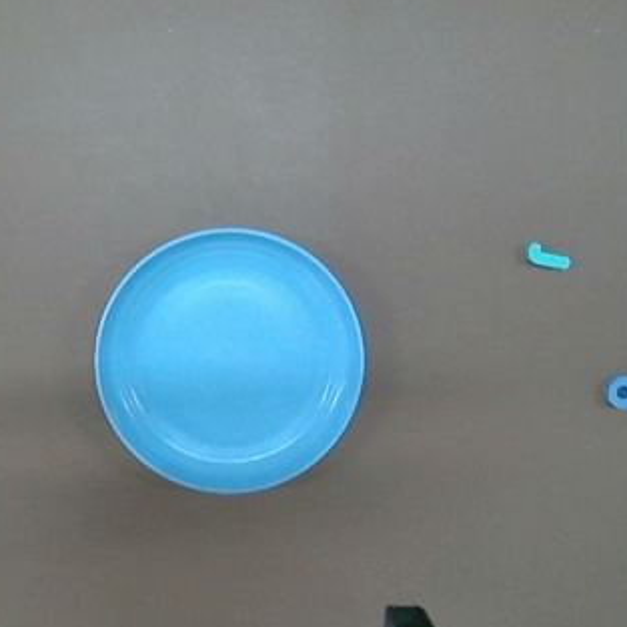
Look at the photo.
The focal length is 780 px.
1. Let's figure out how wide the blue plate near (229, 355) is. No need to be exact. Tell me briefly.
It's about 196 mm across.
